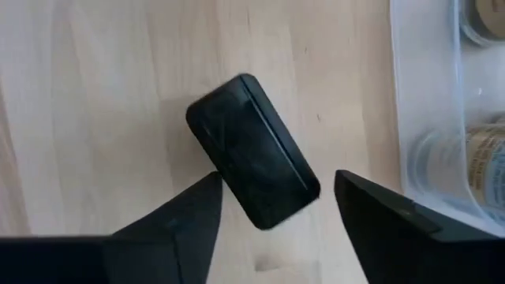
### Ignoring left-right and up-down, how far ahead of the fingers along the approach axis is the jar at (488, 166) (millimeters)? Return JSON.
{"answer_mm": 23}

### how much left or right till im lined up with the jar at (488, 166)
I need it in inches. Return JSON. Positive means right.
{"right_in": 4.4}

